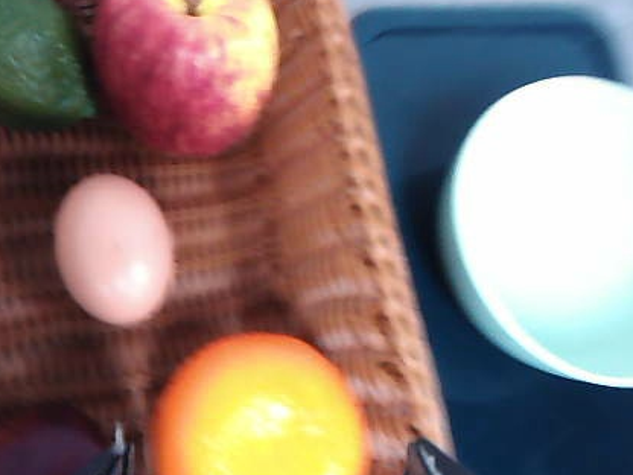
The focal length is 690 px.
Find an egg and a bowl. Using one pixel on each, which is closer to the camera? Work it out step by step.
Egg: at (113, 236), depth ~ 25.5 cm
Bowl: at (589, 229), depth ~ 35.6 cm
Comparison: 25.5 < 35.6
Closer to the camera: egg
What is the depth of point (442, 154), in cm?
35.5
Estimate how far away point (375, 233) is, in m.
0.269
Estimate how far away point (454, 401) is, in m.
0.329
